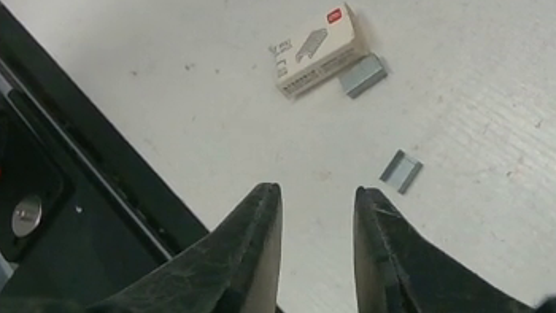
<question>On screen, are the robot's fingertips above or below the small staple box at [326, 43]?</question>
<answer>In the photo, the robot's fingertips are below the small staple box at [326, 43].</answer>
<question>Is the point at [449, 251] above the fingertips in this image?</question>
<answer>No.</answer>
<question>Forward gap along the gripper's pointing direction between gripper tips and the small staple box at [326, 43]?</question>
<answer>Counting only the direction the gripper points, the small staple box is ahead of the jaw tips by 169 millimetres.</answer>
